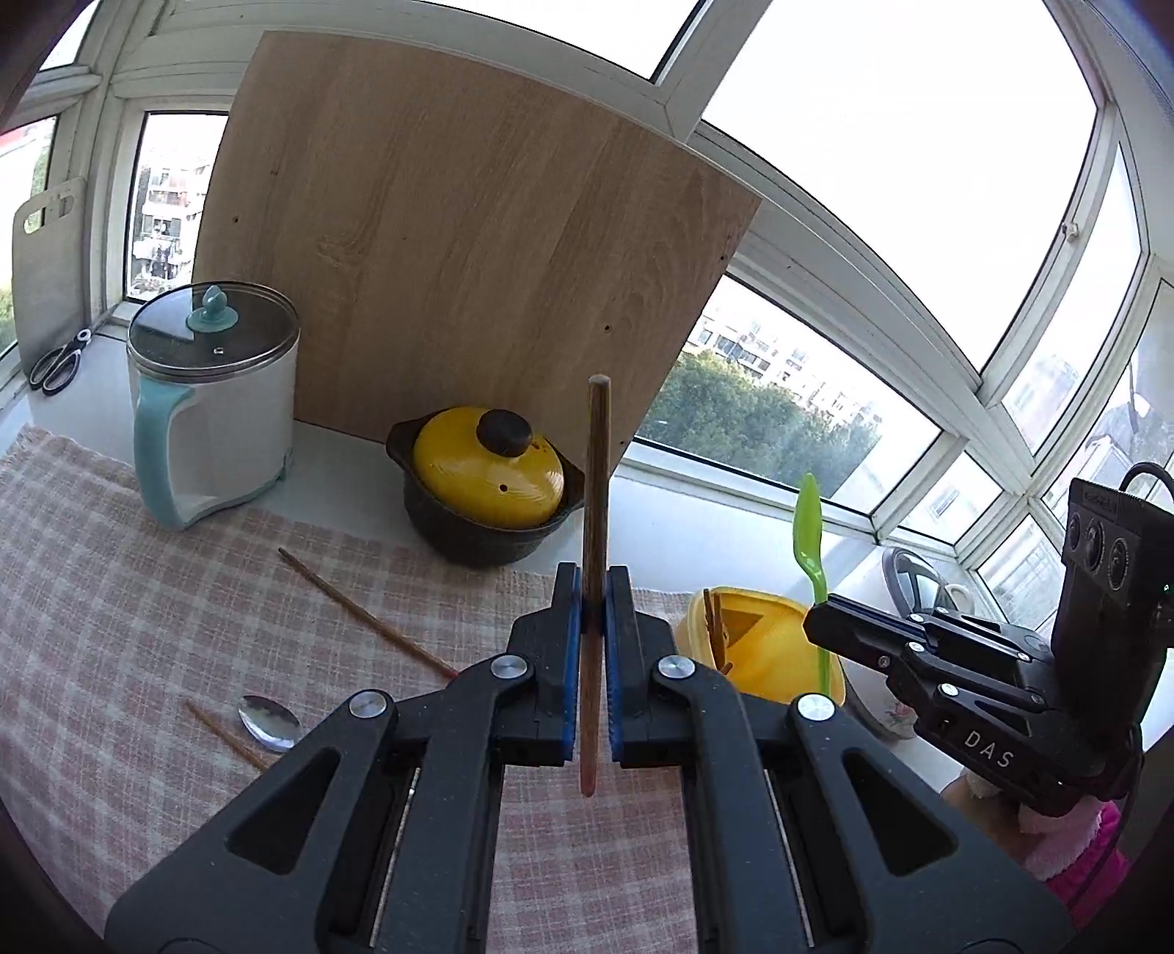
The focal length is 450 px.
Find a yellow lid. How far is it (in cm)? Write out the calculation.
Position in the image: (483, 461)
Endpoints: (419, 433), (561, 497)
Apparent span = sqrt((561 - 419)**2 + (497 - 433)**2) = 156 px
Physical span ~ 14.3 cm
Distance = focal length * physical span / apparent span = 450 * 14.3 / 156 = 41.2 cm
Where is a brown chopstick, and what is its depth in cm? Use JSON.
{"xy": [344, 601], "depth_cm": 31.5}
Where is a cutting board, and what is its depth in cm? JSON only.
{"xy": [467, 233], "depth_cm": 37.3}
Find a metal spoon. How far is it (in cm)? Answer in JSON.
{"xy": [271, 723], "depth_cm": 21.3}
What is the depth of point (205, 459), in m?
0.264
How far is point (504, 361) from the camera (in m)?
0.457
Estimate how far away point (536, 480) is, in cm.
40.4
